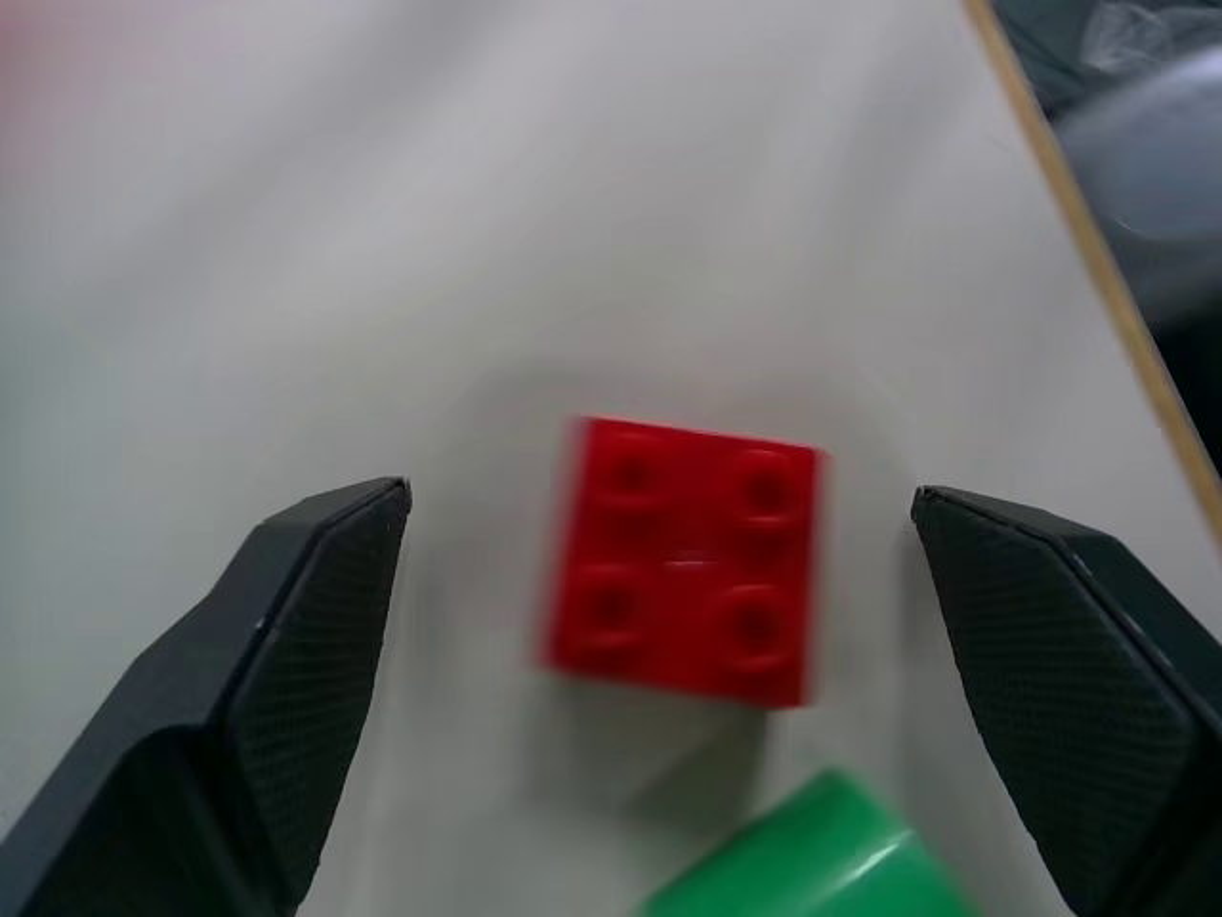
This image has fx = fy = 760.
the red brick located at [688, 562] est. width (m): 0.031
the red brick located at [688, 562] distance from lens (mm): 92
